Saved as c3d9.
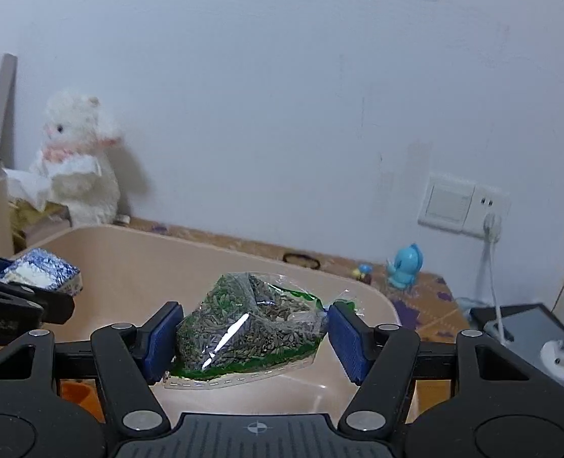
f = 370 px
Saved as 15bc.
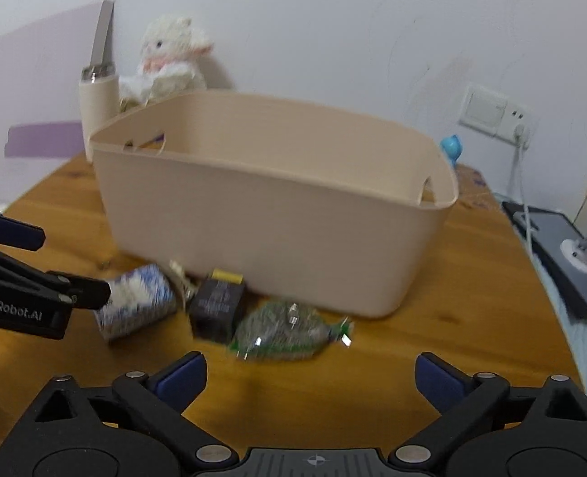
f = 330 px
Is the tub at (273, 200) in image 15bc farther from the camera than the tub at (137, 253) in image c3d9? Nope
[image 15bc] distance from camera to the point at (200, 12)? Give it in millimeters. 576
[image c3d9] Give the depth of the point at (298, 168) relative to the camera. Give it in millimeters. 611
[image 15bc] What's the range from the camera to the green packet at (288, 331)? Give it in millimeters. 222
